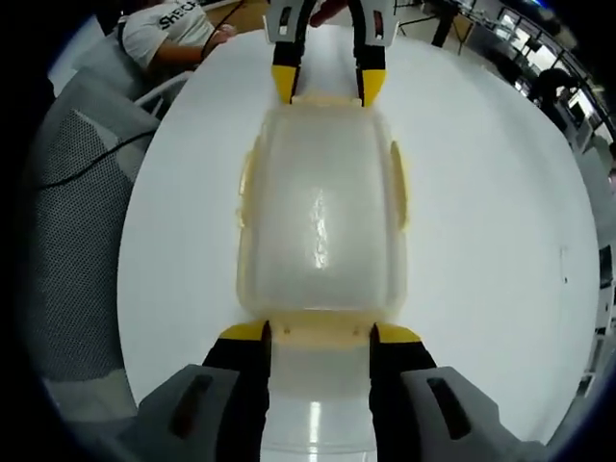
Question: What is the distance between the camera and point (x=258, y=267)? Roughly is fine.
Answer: About 5 inches.

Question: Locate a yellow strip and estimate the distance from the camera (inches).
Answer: (x=322, y=330), 5 inches

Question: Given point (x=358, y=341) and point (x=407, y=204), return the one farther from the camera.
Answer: Point (x=407, y=204).

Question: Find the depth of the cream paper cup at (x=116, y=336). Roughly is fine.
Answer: This image doesn't seem to have a cream paper cup in it.

